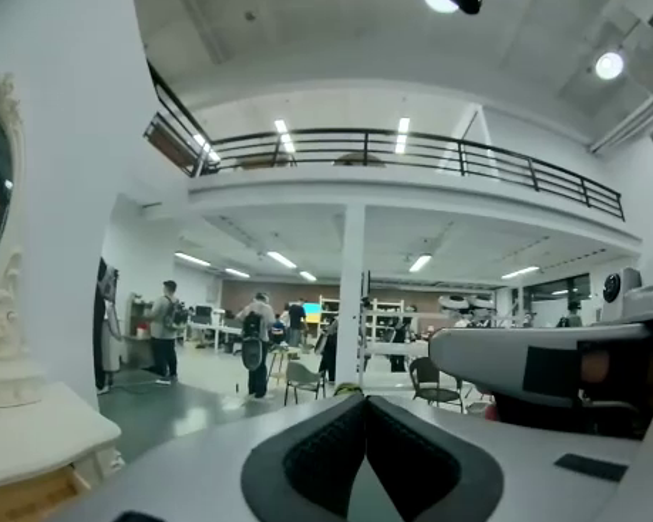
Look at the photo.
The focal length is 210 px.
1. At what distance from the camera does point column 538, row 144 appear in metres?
Close to 2.54 m.
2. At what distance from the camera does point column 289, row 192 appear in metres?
Close to 2.66 m.
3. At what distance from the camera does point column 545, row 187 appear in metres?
Close to 2.24 m.
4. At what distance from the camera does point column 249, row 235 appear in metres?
Close to 4.40 m.
